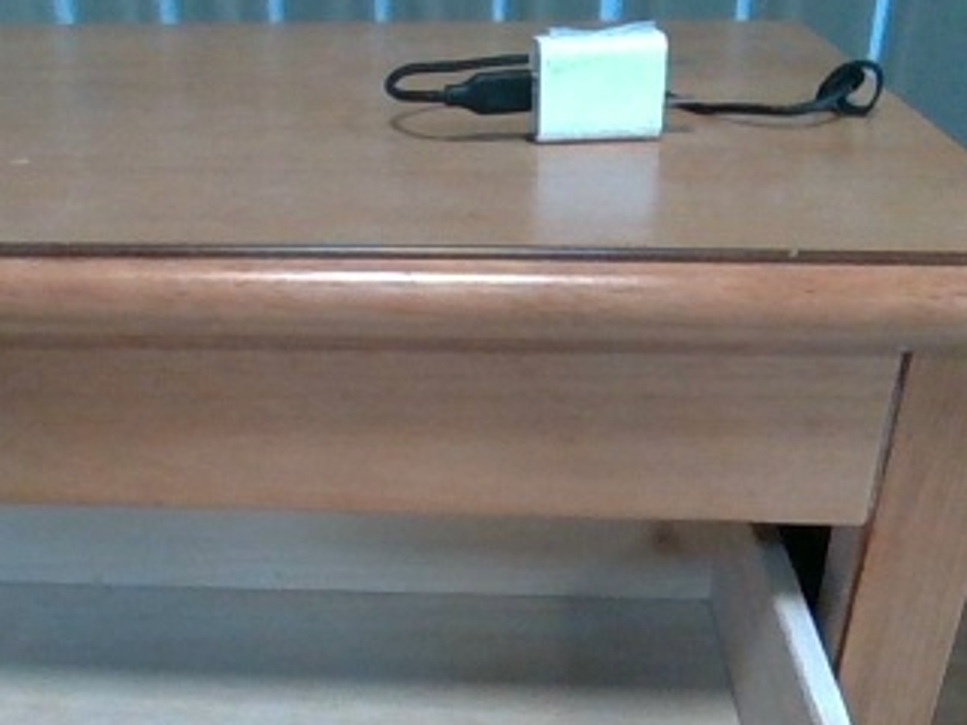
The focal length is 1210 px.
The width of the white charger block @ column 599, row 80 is 4.8 centimetres.
